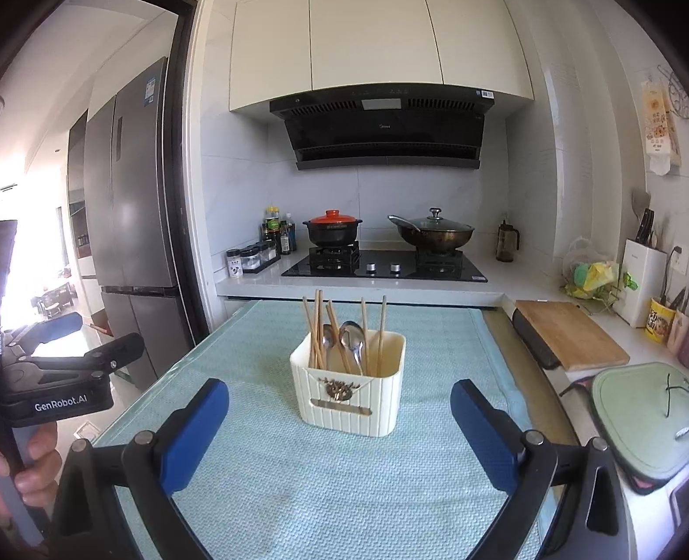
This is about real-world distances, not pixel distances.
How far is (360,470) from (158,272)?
106.7 centimetres

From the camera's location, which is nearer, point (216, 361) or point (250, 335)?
point (216, 361)

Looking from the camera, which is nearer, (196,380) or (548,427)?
(548,427)

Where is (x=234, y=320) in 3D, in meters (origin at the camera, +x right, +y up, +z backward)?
(-0.339, -0.122, -0.775)

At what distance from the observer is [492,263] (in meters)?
1.060

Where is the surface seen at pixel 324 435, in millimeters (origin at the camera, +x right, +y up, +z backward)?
(-30, -243, -374)

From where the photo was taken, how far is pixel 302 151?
1.179 metres

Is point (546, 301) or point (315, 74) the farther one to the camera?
point (315, 74)

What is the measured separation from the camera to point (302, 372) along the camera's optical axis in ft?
1.179

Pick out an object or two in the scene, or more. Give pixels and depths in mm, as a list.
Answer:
- cream utensil holder (349,394): 345 mm
- teal mat (264,488): 274 mm

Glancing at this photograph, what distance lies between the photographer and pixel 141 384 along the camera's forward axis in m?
1.313

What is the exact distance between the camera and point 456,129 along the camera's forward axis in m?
0.962

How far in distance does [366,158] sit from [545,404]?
1.156 m

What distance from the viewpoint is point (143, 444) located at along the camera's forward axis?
5.8cm

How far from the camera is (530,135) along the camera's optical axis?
31.23 inches

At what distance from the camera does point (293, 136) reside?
3.630 feet

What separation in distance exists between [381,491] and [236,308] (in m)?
0.871

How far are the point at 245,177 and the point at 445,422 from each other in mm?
1206
